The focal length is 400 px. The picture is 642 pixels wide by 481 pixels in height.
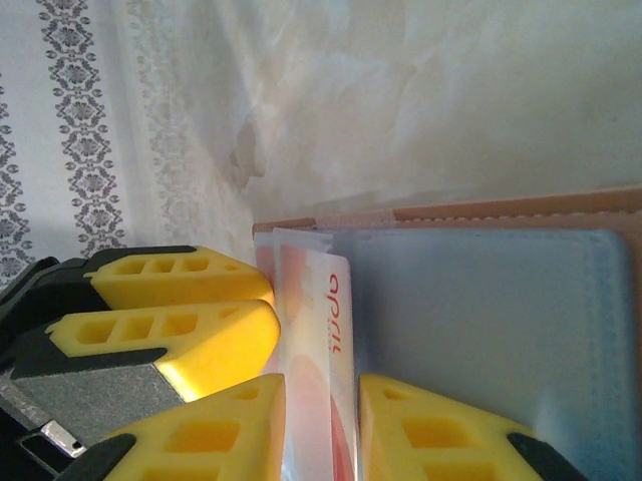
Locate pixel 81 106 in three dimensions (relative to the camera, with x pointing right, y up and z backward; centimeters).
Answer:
(-39.6, 22.9, -64.6)

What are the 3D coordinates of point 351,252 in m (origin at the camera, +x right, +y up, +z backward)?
(0.008, -0.002, -0.104)

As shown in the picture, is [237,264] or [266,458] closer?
[266,458]

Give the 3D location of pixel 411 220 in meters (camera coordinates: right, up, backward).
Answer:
(0.020, 0.005, -0.089)

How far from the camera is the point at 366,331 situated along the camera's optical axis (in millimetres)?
104

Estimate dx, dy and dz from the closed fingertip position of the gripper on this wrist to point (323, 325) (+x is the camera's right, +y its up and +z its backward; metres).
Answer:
(0.000, 0.015, -0.008)

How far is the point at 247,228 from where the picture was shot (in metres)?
0.197

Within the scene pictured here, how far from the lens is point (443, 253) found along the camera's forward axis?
8.0 centimetres

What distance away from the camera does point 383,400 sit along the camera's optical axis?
76mm

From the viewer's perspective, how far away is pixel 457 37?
0.072 m

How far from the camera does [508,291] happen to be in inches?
2.67

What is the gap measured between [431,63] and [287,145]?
73 millimetres

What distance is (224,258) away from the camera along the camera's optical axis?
0.505ft

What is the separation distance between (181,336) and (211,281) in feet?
0.112

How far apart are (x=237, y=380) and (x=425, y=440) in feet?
0.211

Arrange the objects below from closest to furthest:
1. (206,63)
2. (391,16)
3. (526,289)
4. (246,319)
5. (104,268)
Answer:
(526,289)
(391,16)
(246,319)
(104,268)
(206,63)

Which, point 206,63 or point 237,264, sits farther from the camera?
point 206,63

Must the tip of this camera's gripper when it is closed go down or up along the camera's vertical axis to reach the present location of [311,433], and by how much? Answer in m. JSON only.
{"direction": "down", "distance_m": 0.022}

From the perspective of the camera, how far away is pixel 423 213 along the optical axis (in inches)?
3.41

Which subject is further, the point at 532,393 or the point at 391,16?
the point at 391,16

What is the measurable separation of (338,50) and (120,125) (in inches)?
26.87

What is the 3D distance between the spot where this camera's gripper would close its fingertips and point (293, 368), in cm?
3.9

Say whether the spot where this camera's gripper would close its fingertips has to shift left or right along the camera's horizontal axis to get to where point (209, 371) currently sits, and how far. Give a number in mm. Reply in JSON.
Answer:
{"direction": "left", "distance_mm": 32}

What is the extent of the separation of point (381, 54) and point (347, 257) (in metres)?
0.049

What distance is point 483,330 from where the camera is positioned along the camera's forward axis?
0.240 feet

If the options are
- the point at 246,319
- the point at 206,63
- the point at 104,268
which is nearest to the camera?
the point at 246,319

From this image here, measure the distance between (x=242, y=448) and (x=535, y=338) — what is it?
0.050m
